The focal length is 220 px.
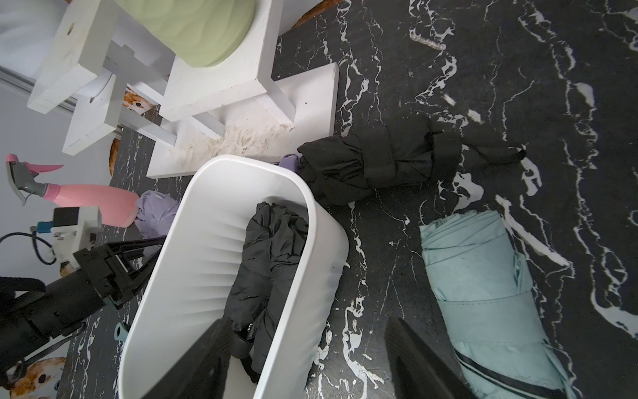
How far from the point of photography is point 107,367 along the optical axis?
45.0cm

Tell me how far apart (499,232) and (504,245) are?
0.01 metres

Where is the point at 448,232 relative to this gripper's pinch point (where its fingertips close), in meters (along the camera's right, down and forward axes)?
(0.120, -0.026, 0.098)

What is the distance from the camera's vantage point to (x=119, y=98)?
1.173ft

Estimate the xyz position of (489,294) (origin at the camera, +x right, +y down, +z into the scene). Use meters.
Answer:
(0.138, 0.066, 0.171)

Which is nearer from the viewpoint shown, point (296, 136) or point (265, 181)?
point (265, 181)

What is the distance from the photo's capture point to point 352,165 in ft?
0.80

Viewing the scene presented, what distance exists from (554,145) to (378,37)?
0.26 metres

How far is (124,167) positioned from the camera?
2.067ft

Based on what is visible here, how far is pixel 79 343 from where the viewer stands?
52.0 centimetres

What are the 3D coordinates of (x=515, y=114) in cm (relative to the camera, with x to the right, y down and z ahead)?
(21.8, -8.7, 23.5)

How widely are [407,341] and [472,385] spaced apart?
0.561 ft

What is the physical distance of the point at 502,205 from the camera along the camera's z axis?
221 millimetres

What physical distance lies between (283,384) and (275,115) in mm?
312

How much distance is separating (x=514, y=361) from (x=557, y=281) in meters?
0.09

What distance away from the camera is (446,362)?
212 millimetres

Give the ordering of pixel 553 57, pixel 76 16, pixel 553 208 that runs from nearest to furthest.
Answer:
1. pixel 553 208
2. pixel 553 57
3. pixel 76 16

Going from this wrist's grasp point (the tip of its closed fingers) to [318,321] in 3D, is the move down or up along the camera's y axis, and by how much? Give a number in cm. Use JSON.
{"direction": "down", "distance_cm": 6.3}

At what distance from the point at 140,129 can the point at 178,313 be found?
14.71 inches

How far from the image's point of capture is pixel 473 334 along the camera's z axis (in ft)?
0.58

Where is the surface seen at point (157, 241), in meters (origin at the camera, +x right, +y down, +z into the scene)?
(-0.231, 0.056, 0.339)

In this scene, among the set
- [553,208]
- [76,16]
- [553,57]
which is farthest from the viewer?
[76,16]

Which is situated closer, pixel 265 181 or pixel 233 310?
pixel 265 181

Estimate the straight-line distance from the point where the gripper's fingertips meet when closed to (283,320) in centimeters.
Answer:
7.2

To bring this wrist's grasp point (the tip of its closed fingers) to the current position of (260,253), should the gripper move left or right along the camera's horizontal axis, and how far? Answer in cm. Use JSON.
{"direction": "left", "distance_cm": 6.3}

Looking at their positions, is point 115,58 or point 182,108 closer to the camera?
point 182,108

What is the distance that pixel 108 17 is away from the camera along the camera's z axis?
22.5 centimetres
